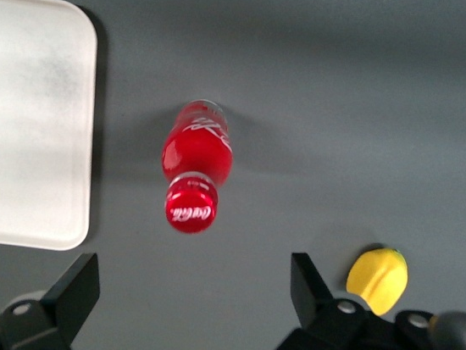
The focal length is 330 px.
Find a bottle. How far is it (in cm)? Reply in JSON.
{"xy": [196, 151], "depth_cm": 20.6}
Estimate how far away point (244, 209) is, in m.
0.370
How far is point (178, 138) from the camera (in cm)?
21.7
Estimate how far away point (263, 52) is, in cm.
31.8
